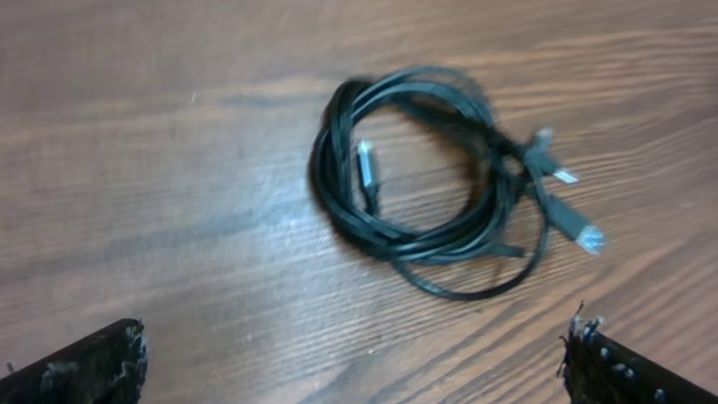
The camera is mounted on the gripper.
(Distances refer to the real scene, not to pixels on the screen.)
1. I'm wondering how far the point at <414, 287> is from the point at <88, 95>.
Approx. 0.202 m
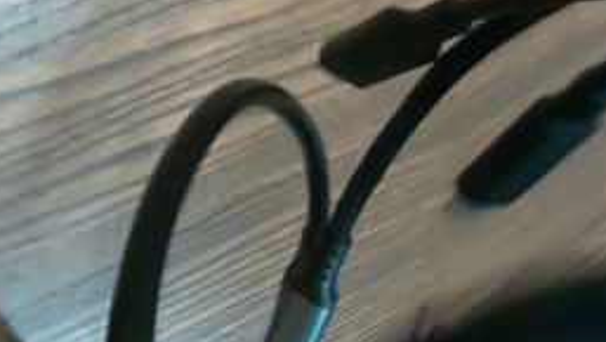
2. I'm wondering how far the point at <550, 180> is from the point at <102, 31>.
Approx. 0.225 m
